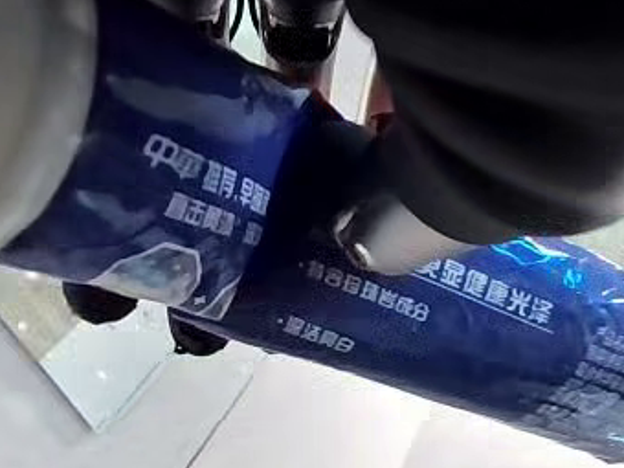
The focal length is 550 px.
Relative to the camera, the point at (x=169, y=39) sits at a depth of 75 millimetres.
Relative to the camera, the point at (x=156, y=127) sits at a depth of 75 millimetres.
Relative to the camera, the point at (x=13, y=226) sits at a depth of 68 millimetres.
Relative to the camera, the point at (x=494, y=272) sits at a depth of 119 millimetres.
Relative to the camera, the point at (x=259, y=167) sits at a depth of 91 millimetres.
